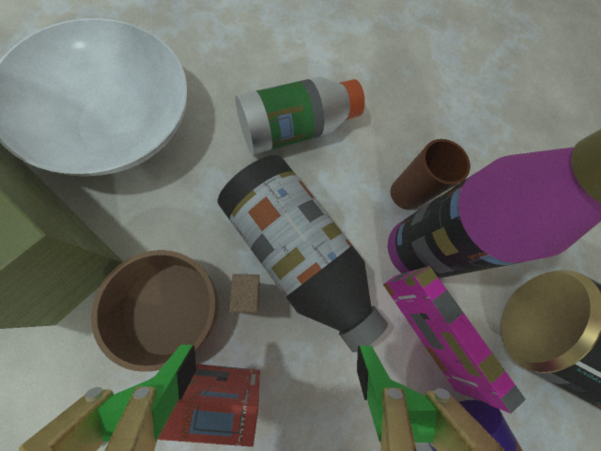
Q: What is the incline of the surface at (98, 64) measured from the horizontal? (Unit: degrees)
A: 40
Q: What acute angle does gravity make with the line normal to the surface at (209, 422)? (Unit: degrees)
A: 0
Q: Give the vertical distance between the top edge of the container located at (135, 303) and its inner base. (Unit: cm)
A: 3.0
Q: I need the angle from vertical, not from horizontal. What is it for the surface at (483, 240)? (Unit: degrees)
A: 0
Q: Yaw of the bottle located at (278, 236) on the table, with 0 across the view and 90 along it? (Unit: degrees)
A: 52
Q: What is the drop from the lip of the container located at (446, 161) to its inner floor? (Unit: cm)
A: 5.1
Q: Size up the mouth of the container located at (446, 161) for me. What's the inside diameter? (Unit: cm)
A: 3.0
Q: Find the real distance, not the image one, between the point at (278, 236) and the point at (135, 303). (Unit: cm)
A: 11.5
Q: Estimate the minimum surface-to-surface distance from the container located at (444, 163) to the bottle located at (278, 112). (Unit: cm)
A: 5.9
